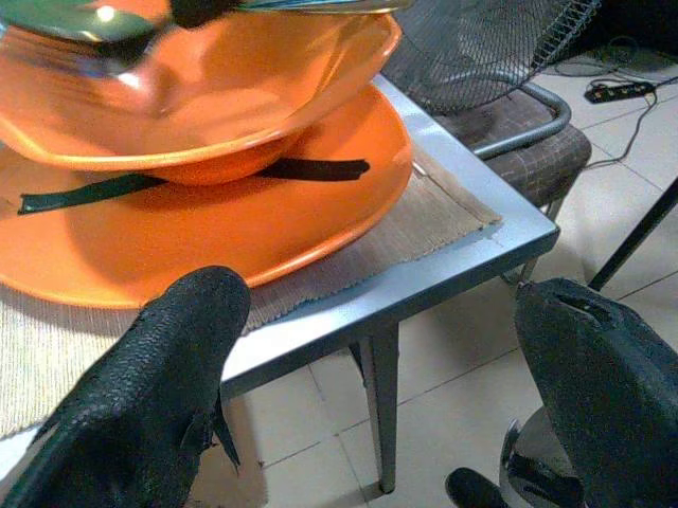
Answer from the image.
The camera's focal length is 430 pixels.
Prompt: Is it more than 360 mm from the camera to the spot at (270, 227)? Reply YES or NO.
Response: NO

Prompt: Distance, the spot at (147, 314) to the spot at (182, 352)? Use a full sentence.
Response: The distance of the spot at (147, 314) from the spot at (182, 352) is about 11 mm.

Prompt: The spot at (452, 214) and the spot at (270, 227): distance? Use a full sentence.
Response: Measured in 3D, the distance from the spot at (452, 214) to the spot at (270, 227) is 85 mm.

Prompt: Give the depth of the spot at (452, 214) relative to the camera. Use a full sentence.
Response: Looking through the camera, the spot at (452, 214) is about 203 mm away.

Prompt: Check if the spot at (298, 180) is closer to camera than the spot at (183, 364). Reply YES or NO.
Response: NO

